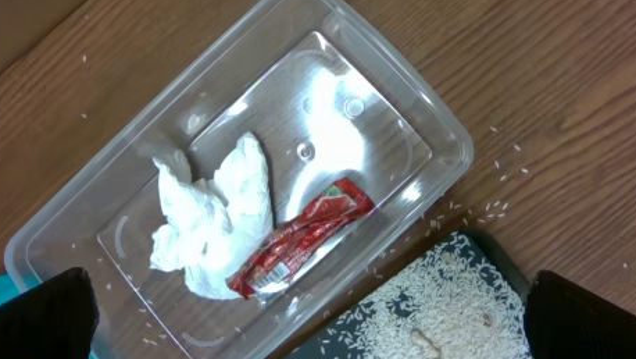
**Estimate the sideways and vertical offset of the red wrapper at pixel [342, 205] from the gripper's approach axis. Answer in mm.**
Aligning the claw with the red wrapper at pixel [342, 205] in gripper coordinates takes 27 mm right and 149 mm down.

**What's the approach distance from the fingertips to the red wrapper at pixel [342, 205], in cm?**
Roughly 25.3 cm.

